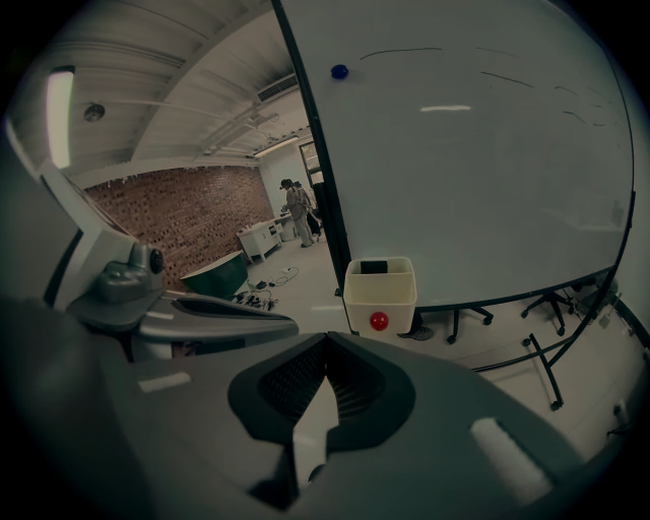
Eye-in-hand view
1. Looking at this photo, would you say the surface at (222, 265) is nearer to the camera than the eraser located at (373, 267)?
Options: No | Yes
No
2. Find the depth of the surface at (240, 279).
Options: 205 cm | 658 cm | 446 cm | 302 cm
302 cm
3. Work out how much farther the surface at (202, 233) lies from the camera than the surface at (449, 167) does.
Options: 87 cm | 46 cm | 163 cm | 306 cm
306 cm
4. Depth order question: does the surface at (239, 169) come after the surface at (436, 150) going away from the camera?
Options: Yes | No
Yes
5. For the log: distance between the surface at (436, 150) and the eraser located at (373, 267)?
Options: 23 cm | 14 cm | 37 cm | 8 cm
23 cm
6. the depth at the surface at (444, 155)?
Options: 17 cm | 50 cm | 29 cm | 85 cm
17 cm
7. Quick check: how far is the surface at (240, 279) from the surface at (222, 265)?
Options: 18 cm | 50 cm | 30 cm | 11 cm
50 cm
